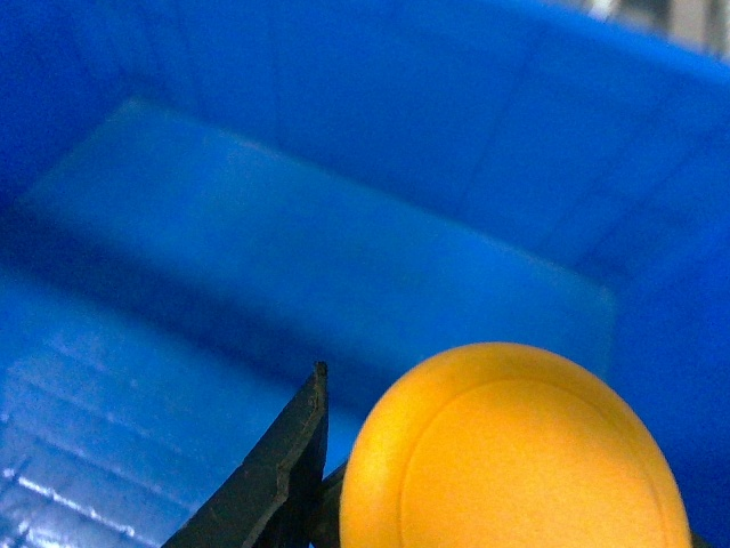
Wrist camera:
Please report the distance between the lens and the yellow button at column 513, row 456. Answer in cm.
6.1 cm.
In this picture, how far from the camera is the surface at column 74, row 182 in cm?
31.7 cm.
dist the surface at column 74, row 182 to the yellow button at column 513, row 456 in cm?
35.5 cm.
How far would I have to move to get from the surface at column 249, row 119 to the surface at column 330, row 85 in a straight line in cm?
8.1 cm.
